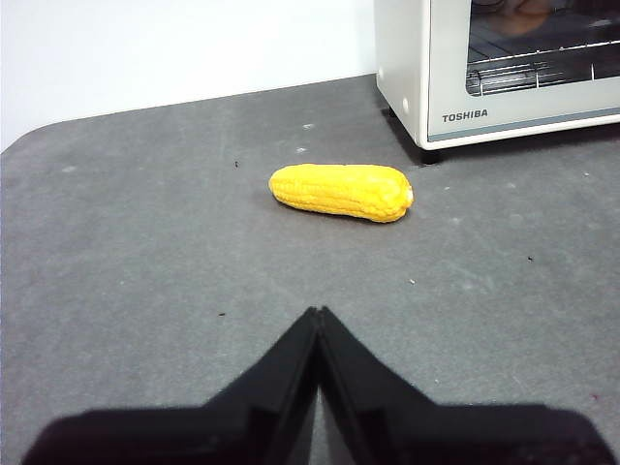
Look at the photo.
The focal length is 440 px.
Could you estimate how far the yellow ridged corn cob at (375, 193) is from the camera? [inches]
13.5 inches.
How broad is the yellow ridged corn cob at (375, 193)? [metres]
0.040 metres.
